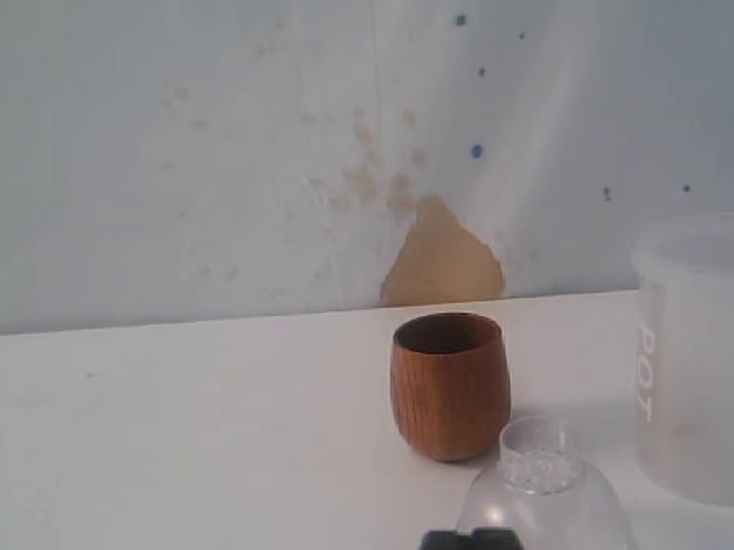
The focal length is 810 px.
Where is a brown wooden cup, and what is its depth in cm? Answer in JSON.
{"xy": [451, 402], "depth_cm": 47.4}
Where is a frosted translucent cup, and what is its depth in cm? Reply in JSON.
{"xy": [733, 284], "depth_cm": 38.9}
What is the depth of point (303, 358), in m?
0.631
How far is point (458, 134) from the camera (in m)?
0.645
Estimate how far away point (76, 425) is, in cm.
55.0
